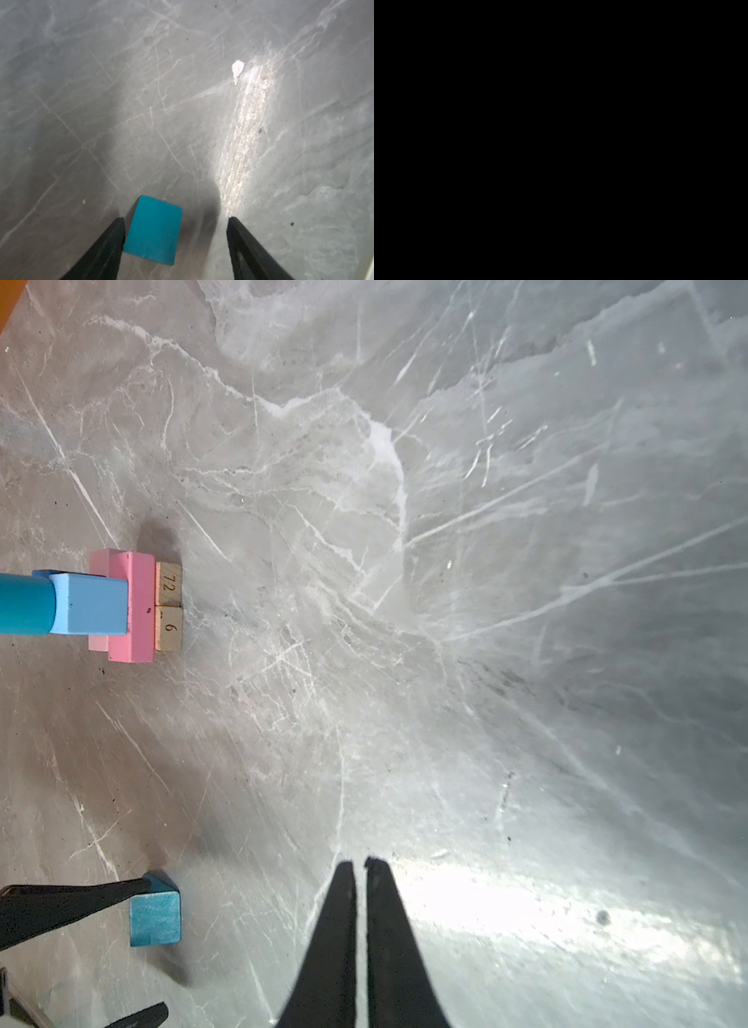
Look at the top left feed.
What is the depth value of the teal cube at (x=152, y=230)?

9 centimetres

